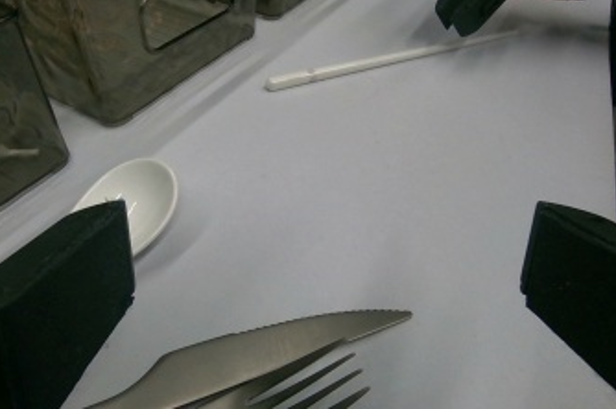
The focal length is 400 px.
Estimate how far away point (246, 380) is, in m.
0.141
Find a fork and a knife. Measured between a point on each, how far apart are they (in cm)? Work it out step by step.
Fork: at (249, 391), depth: about 13.9 cm
Knife: at (200, 369), depth: about 14.2 cm
Difference in the image plane: about 1.9 cm
Depth difference = 14.2 - 13.9 = 0.3 cm
Distance = sqrt(difference in the image plane^2 + depth difference^2) = sqrt(1.9^2 + 0.3^2) = 1.9 cm
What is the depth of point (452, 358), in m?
0.153
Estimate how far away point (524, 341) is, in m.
0.160
